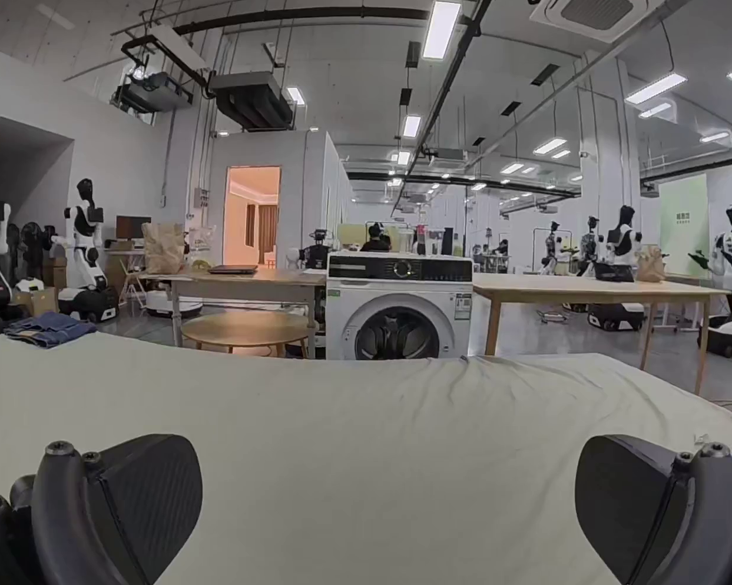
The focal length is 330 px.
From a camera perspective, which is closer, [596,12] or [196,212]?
[596,12]

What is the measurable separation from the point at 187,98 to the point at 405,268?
5971 mm

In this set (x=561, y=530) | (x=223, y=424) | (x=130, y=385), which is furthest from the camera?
(x=130, y=385)

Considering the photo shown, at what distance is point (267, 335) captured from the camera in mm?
1626

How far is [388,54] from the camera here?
617.9 centimetres

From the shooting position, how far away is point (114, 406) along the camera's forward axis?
1.632 feet

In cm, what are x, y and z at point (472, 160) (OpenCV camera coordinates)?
(280.3, -349.5, 810.4)

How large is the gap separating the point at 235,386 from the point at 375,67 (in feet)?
26.730

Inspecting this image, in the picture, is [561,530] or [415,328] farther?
[415,328]

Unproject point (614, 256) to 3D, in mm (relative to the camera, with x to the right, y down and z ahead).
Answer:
(3152, -426, 3466)

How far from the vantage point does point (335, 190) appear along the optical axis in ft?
24.272

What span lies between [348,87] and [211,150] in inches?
162.50

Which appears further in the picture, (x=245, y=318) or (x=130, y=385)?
(x=245, y=318)

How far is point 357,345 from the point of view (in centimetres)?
135.5

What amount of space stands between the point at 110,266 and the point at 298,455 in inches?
187.05

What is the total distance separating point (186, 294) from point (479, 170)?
8.417 metres

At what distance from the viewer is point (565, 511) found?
11.89 inches

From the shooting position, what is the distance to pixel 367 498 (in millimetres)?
366

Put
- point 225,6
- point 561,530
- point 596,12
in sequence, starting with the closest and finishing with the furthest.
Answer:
point 561,530, point 596,12, point 225,6

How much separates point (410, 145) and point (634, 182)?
5608 mm

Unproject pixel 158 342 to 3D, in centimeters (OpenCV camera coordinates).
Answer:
(-187.8, 46.6, 265.1)

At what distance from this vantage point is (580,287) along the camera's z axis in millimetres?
1344

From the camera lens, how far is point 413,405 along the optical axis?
2.041 ft
